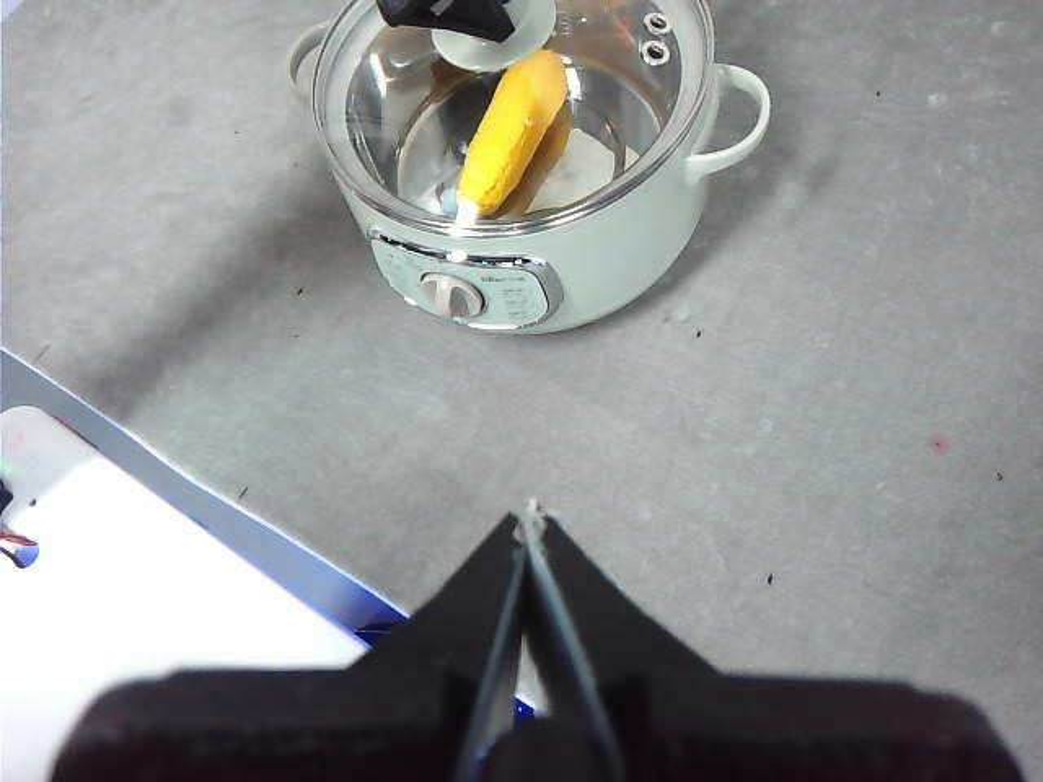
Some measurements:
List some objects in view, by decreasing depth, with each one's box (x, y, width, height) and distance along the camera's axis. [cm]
white board: [0, 407, 365, 375], 48.9 cm
yellow banana: [458, 49, 109, 173], 47.8 cm

